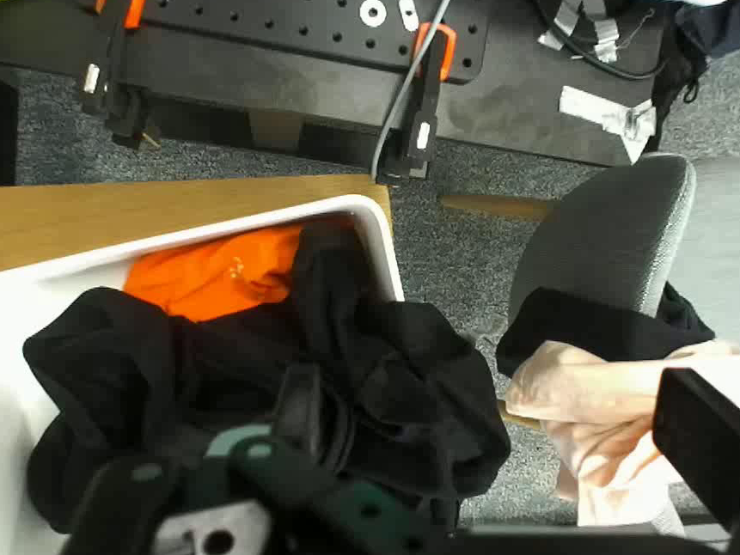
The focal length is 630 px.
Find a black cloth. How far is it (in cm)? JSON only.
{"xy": [155, 378], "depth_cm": 49.9}
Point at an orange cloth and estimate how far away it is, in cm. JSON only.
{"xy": [209, 279], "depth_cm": 58.8}
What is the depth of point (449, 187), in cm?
133.8
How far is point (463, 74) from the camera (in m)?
0.49
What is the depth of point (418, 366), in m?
0.48
